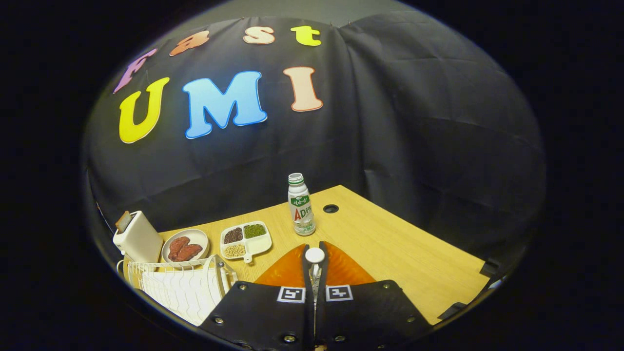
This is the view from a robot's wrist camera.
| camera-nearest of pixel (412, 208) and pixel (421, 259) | pixel (421, 259) |
